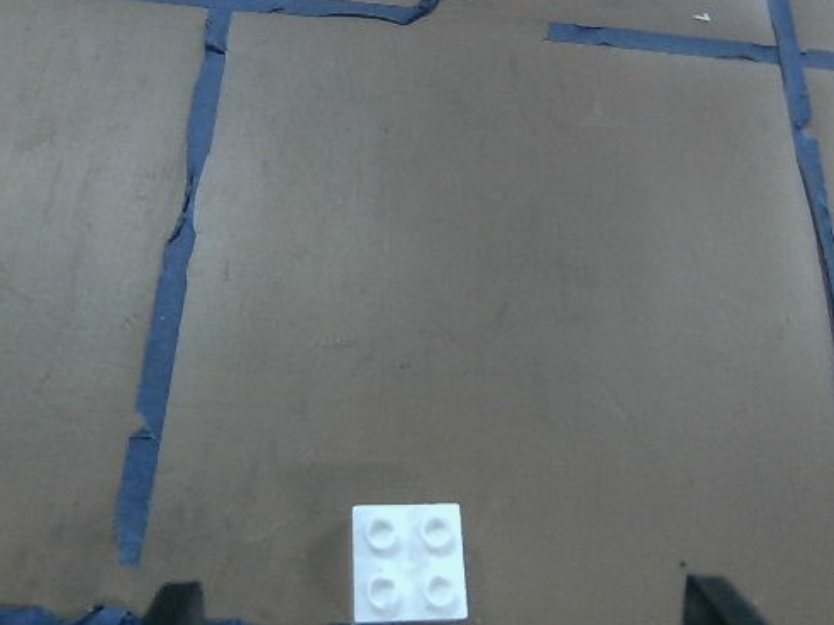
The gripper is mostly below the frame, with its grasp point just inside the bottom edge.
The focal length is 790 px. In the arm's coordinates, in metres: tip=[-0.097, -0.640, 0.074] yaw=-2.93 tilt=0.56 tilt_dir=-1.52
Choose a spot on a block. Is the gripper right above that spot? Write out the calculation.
Block: pixel (405, 544)
Going straight down, the gripper lands at: (405, 622)
Offset right in the image: about 0.000 m
Offset up in the image: about 0.020 m
Image right, in the arm's axes = (cos(yaw), sin(yaw)) = (cos(-2.93), sin(-2.93)) = (-0.978, -0.210)
Image up, in the arm's axes = (-sin(yaw), cos(yaw)) = (0.210, -0.978)
Move = offset right * image right + offset up * image up = 0.000 * (-0.978, -0.210) + 0.020 * (0.210, -0.978) = (0.004, -0.020) m
New position = tip + move = (-0.097, -0.640) + (0.004, -0.020) = (-0.093, -0.660) m
Length of the move = sqrt(0.004^2 + (-0.020)^2) = 0.02040 m
Lined up (within 0.02 m)? 0.02040 >= 0.02, so no
